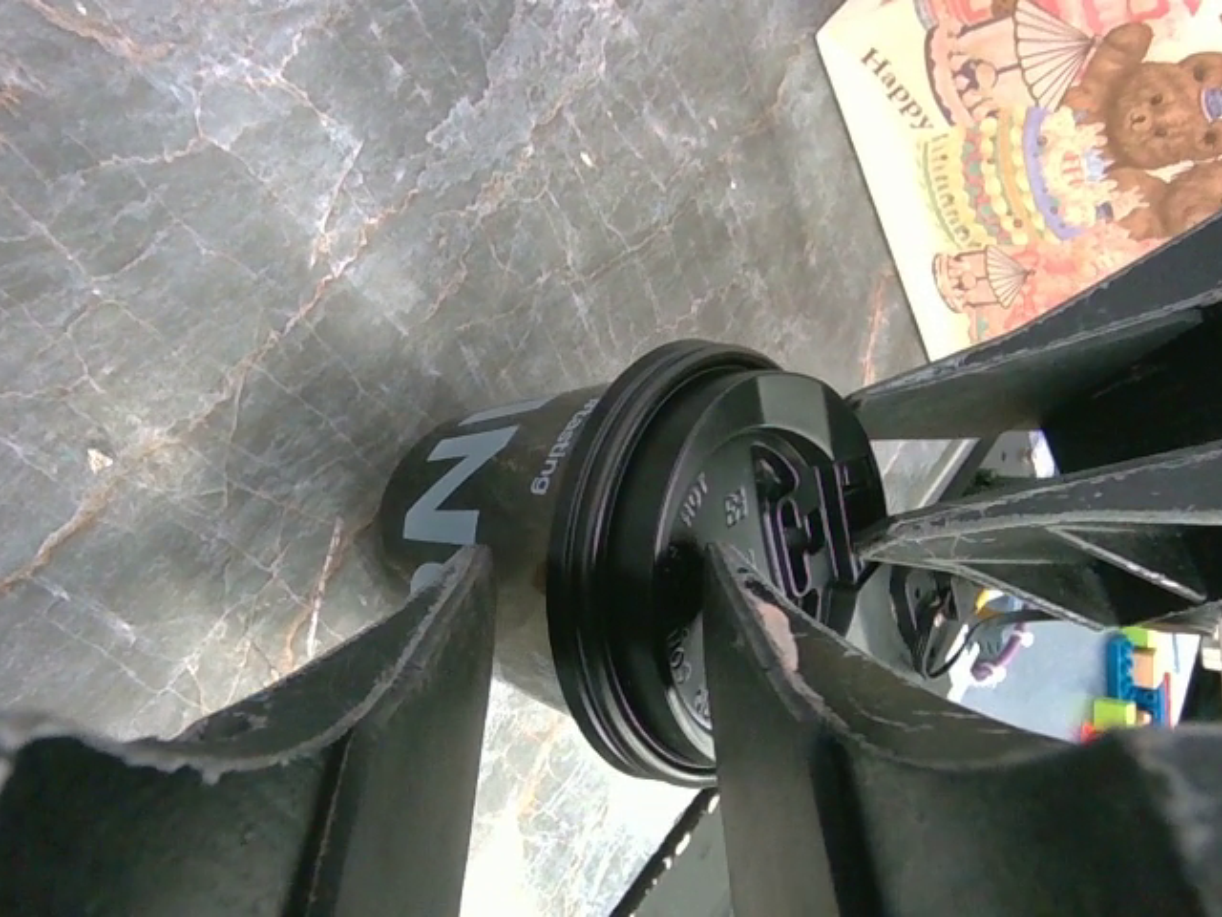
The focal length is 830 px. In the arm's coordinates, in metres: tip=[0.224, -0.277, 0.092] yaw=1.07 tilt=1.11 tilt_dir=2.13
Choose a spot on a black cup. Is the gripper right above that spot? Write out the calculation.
Black cup: at (684, 457)
Going straight down, the gripper lands at: (594, 563)
Offset right in the picture ≈ 0.008 m
Offset up in the picture ≈ 0.019 m
Picture right, in the arm's axes = (cos(yaw), sin(yaw)) = (cos(1.07), sin(1.07)) = (0.480, 0.877)
Picture up, in the arm's axes = (-sin(yaw), cos(yaw)) = (-0.877, 0.480)
Move = offset right × picture right + offset up × picture up = 0.008 × (0.480, 0.877) + 0.019 × (-0.877, 0.480) = (-0.013, 0.016) m
Goal = tip + move = (0.224, -0.277) + (-0.013, 0.016) = (0.211, -0.261) m
Length of the move = √((-0.013)² + 0.016²) = 0.021 m
Lined up (within 0.02 m)? 0.021 ≥ 0.02, so no
